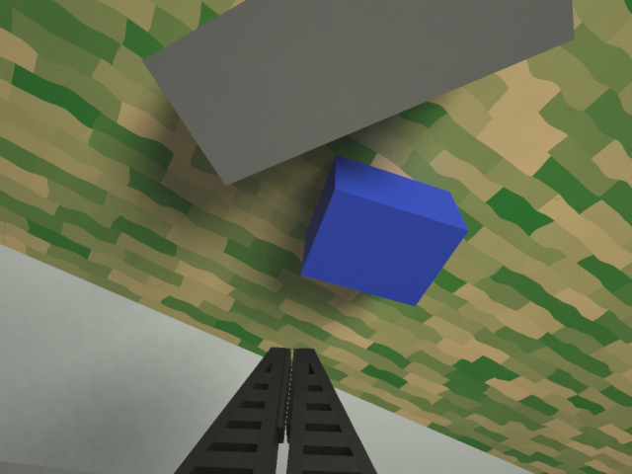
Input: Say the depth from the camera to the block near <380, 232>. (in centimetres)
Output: 14.4 cm
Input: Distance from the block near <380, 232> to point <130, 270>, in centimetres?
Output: 14.2 cm
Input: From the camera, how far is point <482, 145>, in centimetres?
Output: 15.2 cm
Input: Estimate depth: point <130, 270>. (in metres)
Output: 0.204 m
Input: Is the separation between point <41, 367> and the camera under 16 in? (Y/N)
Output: Y
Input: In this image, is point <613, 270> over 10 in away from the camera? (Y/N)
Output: N
